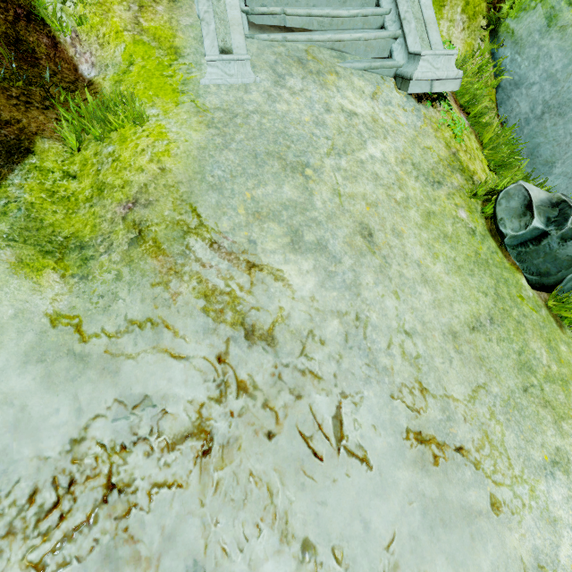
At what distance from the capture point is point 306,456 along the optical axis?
6.98ft

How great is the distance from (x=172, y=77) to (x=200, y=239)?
2.09 meters

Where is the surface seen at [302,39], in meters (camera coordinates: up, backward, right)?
(3.13, -3.64, 0.21)

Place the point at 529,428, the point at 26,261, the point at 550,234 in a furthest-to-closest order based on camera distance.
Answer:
the point at 550,234
the point at 529,428
the point at 26,261

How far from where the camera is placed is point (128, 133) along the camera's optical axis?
2.69 metres

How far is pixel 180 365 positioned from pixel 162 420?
1.32ft

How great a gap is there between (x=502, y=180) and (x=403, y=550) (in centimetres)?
426

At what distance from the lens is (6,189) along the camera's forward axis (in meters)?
2.38

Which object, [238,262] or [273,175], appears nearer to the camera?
[238,262]

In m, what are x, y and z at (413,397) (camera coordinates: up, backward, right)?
(-0.95, -2.43, 1.08)

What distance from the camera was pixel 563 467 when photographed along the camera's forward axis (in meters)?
2.63

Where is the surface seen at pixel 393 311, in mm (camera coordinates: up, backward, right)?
(-236, -2650, 998)

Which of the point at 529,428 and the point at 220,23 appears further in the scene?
the point at 220,23

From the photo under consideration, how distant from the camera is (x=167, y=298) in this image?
2295mm

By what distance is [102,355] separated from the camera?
217 centimetres

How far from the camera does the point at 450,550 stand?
6.97 feet

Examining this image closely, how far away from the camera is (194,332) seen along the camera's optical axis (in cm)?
226

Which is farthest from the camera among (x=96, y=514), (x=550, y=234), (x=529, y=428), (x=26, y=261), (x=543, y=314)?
(x=543, y=314)

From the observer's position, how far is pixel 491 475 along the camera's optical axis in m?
2.40

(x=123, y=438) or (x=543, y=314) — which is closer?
(x=123, y=438)

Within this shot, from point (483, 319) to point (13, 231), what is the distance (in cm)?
438

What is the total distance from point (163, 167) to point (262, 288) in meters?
1.42

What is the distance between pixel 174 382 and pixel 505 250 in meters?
3.99
